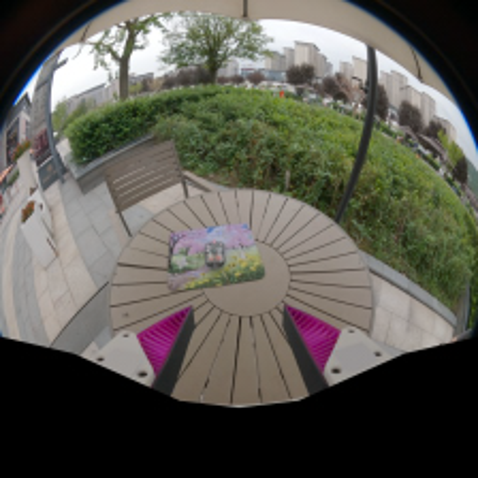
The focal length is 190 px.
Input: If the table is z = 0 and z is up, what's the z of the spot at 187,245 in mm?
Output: The spot at 187,245 is 0 millimeters above the table.
